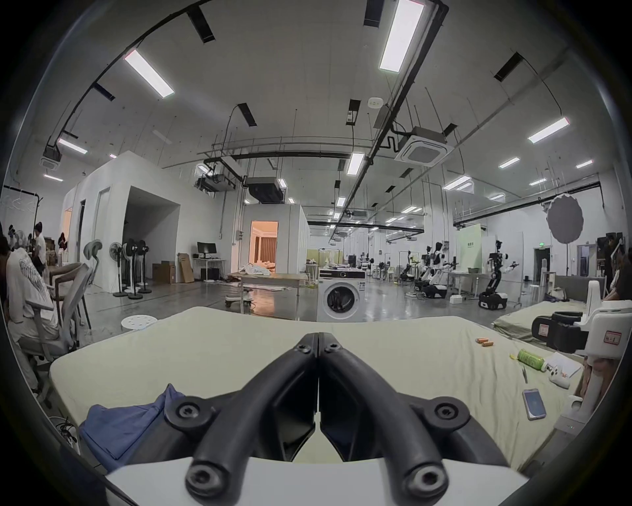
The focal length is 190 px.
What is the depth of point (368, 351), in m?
0.75
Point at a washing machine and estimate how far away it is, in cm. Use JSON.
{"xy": [341, 287], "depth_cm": 234.0}
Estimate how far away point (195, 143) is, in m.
5.67
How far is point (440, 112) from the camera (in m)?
3.68
